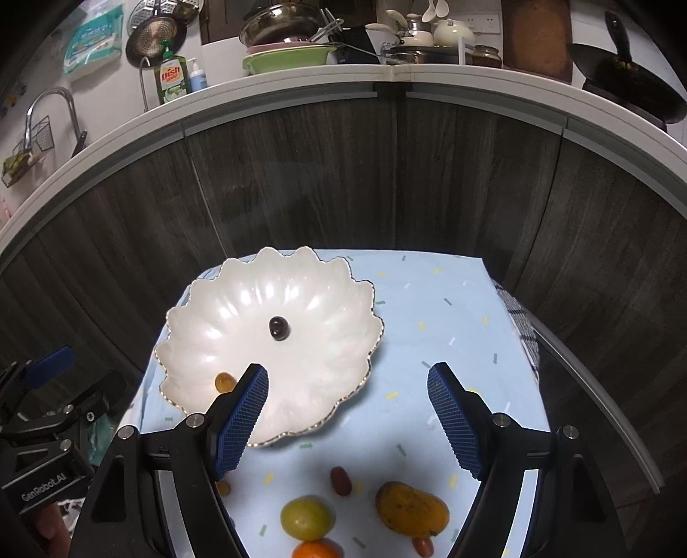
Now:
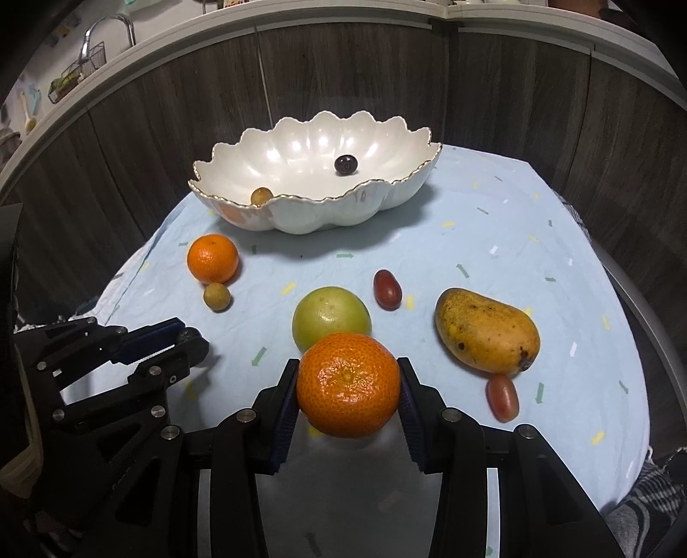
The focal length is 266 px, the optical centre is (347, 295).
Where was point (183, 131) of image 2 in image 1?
[134, 255]
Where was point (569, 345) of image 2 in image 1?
hidden
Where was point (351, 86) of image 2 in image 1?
[294, 185]
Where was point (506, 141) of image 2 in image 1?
[458, 228]
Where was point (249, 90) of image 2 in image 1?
[190, 207]
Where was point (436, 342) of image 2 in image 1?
[378, 515]
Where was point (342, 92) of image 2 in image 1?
[286, 193]
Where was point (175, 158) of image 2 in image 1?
[133, 281]
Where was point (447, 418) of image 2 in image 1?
on the gripper
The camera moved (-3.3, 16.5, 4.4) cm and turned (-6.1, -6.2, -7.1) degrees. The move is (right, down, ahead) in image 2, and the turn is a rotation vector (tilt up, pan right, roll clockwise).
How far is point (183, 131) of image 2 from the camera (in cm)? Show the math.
Match in image 1: (134, 255)
Lens distortion: too large to triangulate
Estimated depth ≈ 39.5 cm
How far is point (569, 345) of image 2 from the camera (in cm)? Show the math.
Match in image 1: hidden, so can't triangulate
Estimated depth ≈ 14.8 cm
